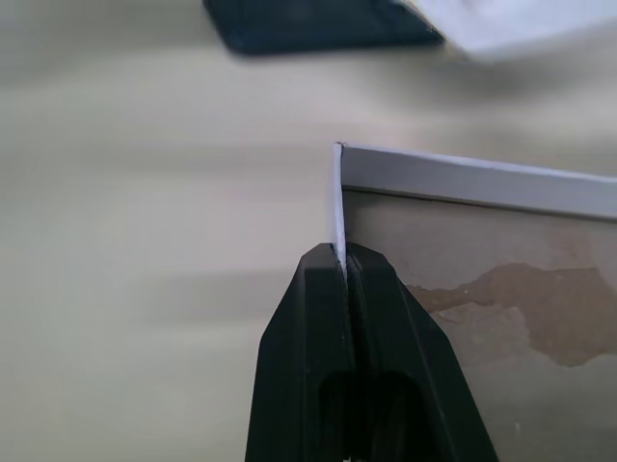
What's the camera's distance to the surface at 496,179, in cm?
Approx. 11.8 cm.
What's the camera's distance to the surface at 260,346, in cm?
Approx. 6.4 cm.
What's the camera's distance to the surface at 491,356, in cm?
Approx. 10.4 cm.
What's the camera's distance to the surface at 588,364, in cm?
Approx. 10.8 cm.
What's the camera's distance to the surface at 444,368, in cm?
Approx. 6.0 cm.
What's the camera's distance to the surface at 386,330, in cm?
Approx. 6.2 cm.
